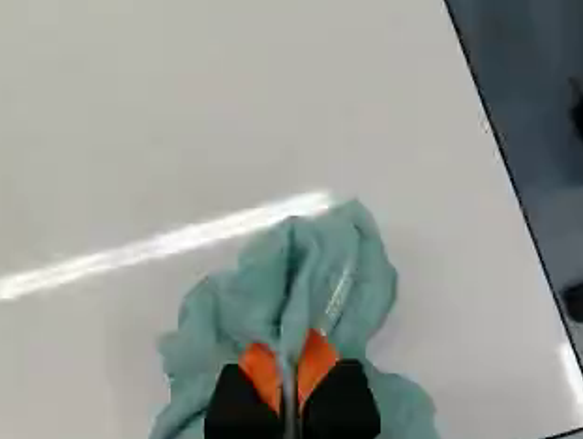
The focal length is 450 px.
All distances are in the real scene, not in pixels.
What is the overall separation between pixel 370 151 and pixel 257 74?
0.101 metres

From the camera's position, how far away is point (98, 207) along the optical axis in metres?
0.333

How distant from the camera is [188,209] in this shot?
0.328m

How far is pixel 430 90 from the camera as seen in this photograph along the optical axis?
0.332 m

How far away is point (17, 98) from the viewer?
353 millimetres

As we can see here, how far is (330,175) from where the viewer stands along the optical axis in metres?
0.326

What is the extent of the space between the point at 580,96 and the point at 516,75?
0.157 meters

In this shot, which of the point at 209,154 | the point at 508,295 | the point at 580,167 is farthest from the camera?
the point at 580,167

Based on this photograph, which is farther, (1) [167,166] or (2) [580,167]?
(2) [580,167]

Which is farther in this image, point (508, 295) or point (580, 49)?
point (580, 49)

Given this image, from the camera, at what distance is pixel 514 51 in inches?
45.01

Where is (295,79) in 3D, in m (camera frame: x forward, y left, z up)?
(0.341, -0.002, 0.100)

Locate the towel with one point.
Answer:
(327, 272)

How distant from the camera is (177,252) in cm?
32.3

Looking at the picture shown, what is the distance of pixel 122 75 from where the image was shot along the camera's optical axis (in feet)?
1.150

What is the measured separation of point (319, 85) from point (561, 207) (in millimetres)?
961

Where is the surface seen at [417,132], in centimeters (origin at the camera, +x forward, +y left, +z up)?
(32.8, -8.9, 6.0)

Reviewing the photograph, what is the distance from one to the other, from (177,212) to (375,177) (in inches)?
5.71
